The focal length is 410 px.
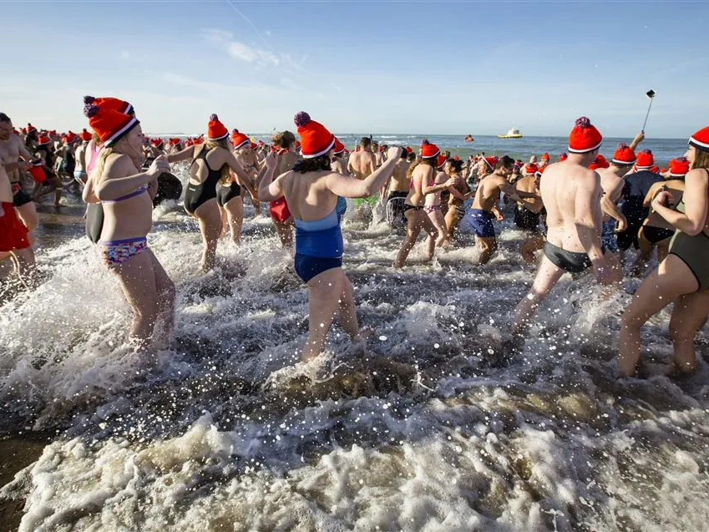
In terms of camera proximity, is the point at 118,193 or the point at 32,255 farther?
the point at 32,255

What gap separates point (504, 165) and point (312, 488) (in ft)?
20.2

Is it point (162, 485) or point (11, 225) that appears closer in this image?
point (162, 485)

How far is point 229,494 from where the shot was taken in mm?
2236

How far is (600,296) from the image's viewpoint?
4.52m

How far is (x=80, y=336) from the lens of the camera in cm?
380

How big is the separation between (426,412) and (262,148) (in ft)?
49.8

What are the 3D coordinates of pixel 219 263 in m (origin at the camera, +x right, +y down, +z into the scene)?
(-2.06, -0.04, 6.21)

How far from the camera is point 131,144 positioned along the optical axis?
9.34 ft

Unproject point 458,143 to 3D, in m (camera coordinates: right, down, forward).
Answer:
(18.50, -21.85, 73.84)

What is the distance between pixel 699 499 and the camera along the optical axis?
91.6 inches

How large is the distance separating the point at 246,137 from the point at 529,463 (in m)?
7.77

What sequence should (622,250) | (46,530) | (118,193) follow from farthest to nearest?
1. (622,250)
2. (118,193)
3. (46,530)

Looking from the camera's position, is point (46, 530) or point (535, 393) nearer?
point (46, 530)

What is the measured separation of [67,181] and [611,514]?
18.3 meters

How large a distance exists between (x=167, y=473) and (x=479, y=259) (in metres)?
5.72

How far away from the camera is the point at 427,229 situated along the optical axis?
6.74 metres

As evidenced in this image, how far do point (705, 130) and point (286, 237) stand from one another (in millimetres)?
5324

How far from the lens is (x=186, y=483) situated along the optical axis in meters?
2.29

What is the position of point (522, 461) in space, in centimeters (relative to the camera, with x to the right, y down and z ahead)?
(102, 119, 255)

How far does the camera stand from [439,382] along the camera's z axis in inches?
134

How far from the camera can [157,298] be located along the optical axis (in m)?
3.16

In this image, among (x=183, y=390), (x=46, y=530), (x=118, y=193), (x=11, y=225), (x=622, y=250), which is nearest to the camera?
(x=46, y=530)
